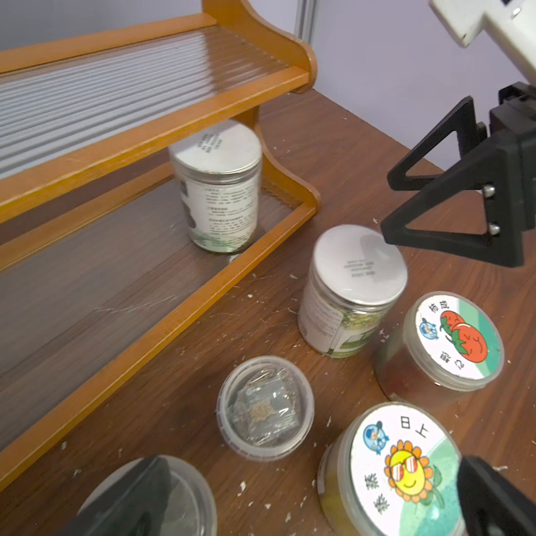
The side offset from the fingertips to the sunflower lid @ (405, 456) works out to sixty-two millimetres right.
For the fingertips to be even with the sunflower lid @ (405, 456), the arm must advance sixty-six millimetres.
